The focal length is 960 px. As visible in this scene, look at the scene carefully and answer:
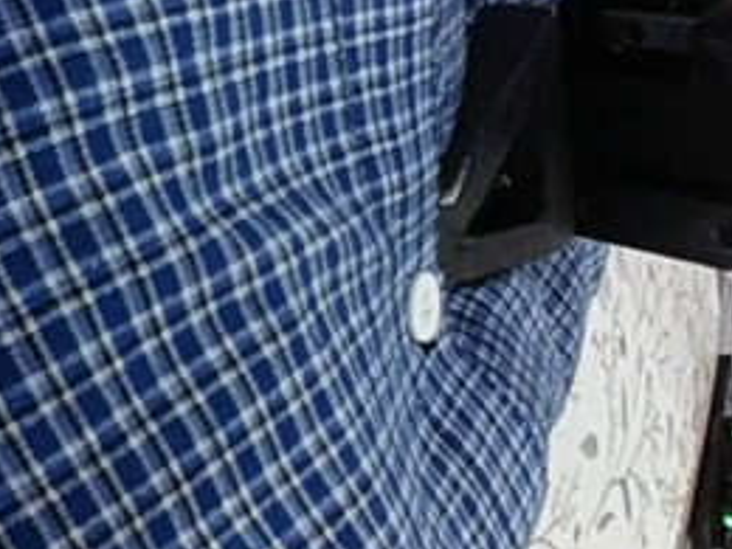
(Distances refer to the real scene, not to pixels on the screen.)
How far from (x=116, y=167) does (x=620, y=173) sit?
6.74 inches

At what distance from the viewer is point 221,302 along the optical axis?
12.3cm

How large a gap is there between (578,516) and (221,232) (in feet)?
0.831

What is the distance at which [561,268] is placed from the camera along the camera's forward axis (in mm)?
286

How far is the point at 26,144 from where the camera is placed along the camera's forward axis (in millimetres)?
102

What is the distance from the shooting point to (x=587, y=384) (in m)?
0.356

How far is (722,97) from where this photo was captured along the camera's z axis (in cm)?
21.5

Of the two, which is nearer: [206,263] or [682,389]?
[206,263]

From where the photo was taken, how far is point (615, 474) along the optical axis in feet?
1.265

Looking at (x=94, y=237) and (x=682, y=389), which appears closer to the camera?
(x=94, y=237)

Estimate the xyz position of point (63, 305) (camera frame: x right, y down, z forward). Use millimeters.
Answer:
(-35, 4, 107)

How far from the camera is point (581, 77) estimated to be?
24.7cm

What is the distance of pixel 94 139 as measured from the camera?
0.108m

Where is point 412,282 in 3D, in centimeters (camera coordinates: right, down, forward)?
(0.9, 0.2, 18.3)

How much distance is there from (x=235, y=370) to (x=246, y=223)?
20mm

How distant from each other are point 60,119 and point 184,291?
27mm

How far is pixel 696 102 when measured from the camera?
23.0 cm

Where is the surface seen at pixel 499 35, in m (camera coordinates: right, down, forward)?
(0.033, -0.058, 0.228)

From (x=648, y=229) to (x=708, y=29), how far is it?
0.189 ft
